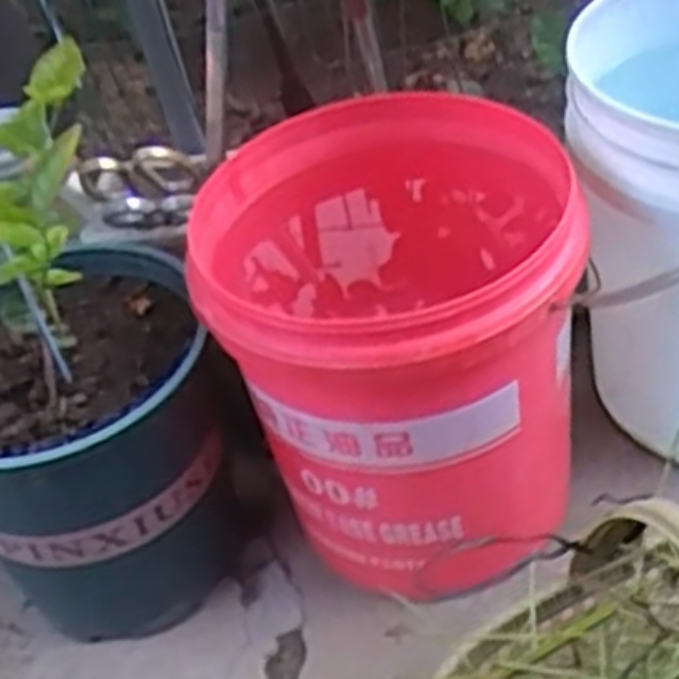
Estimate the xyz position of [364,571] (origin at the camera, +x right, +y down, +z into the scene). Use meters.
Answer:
(0.022, 0.192, 0.947)

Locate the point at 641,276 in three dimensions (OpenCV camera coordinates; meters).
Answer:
(0.235, -0.049, 0.859)

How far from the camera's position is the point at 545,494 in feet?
2.93

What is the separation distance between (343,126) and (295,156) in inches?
1.85

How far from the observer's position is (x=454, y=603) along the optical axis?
955 millimetres

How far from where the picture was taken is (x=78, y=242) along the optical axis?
98.1cm

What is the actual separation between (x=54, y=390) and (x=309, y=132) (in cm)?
29.0

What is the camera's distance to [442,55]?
137.9 cm

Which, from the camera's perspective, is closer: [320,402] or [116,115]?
[320,402]

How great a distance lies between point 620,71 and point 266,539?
52.9cm

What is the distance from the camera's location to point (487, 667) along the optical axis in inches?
29.63

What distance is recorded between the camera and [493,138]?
893mm

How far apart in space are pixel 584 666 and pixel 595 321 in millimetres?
368

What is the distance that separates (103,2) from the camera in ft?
4.45

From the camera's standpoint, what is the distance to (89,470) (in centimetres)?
82.4

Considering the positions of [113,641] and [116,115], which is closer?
[113,641]

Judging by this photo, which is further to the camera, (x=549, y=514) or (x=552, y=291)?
(x=549, y=514)

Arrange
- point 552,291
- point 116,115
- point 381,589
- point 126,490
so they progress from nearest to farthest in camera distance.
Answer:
point 552,291
point 126,490
point 381,589
point 116,115

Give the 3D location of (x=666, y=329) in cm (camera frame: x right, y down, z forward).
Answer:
(26.1, -0.8, 88.4)

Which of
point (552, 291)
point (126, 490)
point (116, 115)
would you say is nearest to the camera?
point (552, 291)

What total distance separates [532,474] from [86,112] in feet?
2.38

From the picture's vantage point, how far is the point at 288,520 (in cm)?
105.1

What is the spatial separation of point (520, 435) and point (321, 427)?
0.15 m
